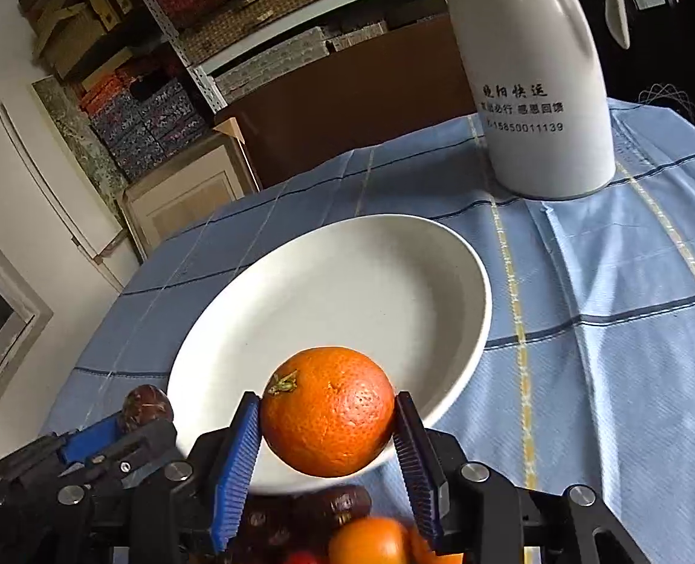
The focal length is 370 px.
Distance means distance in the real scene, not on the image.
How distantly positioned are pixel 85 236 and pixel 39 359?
53.0 centimetres

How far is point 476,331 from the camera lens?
7.85 inches

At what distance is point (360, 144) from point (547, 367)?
3.424 feet

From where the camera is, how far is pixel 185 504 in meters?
0.06

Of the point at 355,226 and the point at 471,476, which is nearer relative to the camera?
the point at 471,476

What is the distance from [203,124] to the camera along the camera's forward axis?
1.23 m

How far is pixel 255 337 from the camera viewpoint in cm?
32.4

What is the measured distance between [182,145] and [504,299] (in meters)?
1.41

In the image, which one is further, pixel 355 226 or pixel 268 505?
pixel 355 226

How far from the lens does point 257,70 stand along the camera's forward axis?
1.06 m

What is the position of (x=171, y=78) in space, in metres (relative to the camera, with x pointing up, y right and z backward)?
(0.807, -0.668, -1.177)

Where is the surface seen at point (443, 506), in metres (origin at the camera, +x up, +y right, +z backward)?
(-0.047, 0.021, -0.067)

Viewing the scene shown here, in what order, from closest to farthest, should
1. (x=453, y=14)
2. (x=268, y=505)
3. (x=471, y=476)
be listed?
(x=471, y=476) → (x=268, y=505) → (x=453, y=14)

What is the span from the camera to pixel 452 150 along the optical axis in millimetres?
455

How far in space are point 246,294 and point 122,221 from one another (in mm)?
1401

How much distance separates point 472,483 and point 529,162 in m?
0.31

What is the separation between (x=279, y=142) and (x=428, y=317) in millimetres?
1057

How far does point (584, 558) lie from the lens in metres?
0.04

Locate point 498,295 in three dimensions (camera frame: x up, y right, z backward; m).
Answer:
(-0.009, 0.110, -0.255)

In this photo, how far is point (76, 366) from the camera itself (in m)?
0.46

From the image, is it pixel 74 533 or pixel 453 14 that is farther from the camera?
pixel 453 14

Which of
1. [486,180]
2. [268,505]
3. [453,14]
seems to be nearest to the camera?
[268,505]

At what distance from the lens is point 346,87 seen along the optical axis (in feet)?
3.35
